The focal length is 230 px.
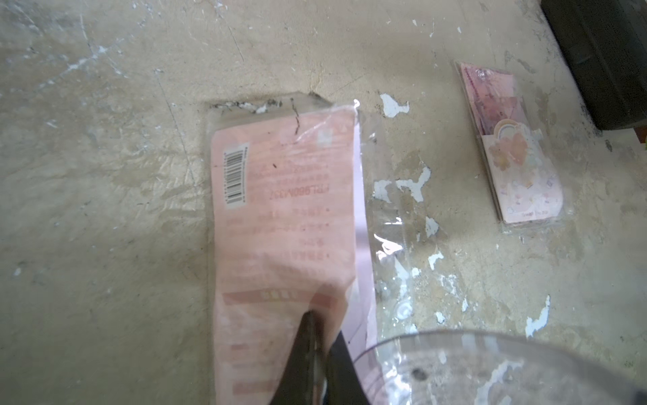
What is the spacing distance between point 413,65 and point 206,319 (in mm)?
249

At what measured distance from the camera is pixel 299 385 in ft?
0.200

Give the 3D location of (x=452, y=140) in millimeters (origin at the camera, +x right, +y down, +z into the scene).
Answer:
(122, -51, 211)

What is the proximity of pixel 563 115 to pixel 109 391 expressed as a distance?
0.506m

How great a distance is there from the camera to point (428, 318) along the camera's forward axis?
15.6 cm

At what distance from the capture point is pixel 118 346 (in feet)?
0.319

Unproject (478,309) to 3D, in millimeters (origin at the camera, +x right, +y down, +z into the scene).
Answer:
(121, 80, 174)

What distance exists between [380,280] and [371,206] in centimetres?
4.7

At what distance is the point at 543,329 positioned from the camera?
196 mm

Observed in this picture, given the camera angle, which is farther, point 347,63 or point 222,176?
point 347,63

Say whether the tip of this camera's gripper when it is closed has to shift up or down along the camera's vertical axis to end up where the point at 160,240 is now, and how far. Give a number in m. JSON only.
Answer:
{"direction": "up", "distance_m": 0.032}

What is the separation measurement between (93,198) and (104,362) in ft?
0.221

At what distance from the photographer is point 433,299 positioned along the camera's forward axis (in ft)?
0.529

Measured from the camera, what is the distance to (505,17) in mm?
319

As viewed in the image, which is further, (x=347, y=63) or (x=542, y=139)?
(x=542, y=139)

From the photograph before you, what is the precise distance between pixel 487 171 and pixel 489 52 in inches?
6.30

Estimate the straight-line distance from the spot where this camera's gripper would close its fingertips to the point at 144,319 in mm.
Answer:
80

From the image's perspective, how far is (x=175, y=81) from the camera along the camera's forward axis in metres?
0.131

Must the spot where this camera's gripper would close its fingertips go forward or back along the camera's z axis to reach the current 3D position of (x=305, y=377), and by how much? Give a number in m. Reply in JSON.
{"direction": "back", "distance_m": 0.032}

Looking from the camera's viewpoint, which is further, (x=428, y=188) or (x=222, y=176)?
(x=428, y=188)

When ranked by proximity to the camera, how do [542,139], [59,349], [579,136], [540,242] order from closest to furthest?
1. [59,349]
2. [540,242]
3. [542,139]
4. [579,136]

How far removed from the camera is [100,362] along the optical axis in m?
0.094

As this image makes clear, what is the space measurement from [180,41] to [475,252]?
0.256 metres

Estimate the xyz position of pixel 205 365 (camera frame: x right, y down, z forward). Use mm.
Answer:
(-55, 73, 106)

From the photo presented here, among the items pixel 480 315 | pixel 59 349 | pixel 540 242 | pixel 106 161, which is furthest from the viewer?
pixel 540 242

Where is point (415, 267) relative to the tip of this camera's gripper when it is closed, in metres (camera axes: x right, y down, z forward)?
(0.067, -0.005, 0.067)

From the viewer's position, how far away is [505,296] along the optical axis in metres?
0.189
